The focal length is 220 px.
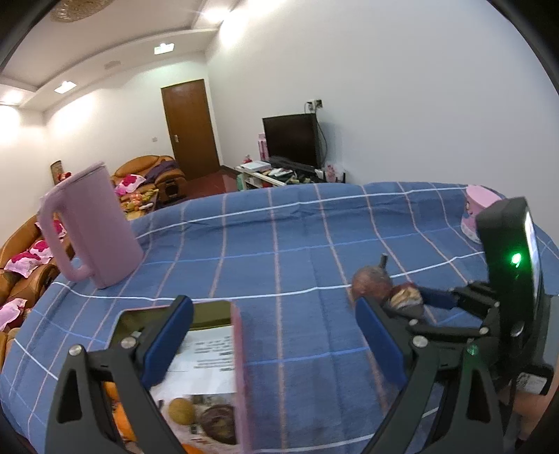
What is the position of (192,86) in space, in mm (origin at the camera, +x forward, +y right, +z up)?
(3203, -1602, 3015)

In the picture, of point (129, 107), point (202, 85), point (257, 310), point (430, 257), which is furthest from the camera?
point (202, 85)

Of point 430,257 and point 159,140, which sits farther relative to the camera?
point 159,140

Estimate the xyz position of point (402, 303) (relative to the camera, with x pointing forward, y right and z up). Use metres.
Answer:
(0.162, 0.117, -0.058)

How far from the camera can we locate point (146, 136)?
318.2 cm

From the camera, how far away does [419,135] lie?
0.839 metres

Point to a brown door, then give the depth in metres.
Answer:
[190, 127], 3.593 metres

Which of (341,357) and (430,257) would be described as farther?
(430,257)

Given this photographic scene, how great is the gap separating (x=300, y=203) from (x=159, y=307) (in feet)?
0.925

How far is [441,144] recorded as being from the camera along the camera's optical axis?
73.9 cm

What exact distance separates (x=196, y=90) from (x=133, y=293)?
14.636 ft

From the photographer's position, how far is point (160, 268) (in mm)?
338

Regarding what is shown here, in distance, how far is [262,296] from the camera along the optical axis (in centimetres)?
26.3

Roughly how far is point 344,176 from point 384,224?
1162 millimetres

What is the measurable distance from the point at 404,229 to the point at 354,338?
0.244m

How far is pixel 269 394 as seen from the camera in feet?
0.508

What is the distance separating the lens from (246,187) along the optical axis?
2407 millimetres

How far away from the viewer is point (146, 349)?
0.215ft

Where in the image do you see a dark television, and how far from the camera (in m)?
(291, 139), 1.672 m
